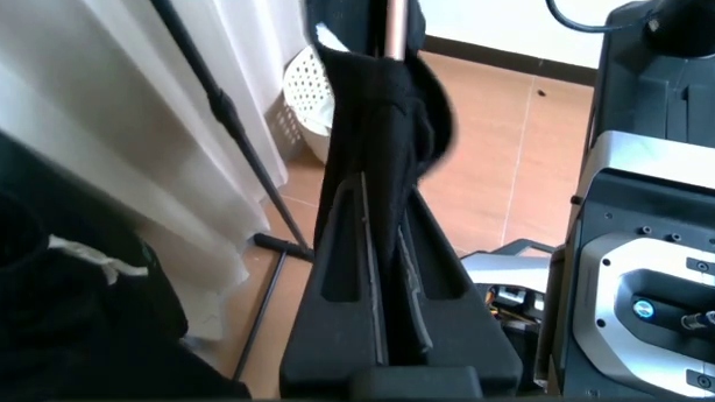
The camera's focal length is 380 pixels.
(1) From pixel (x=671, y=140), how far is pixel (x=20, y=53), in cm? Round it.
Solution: That's roughly 74 cm.
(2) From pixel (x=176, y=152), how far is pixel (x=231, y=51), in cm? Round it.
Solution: That's roughly 24 cm.
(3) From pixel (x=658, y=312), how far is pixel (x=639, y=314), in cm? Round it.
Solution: That's roughly 2 cm.
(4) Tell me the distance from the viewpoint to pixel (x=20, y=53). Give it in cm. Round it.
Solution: 42 cm from the camera.
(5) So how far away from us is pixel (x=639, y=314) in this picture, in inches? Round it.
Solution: About 15 in from the camera.
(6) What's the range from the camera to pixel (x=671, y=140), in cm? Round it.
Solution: It's roughly 43 cm from the lens.
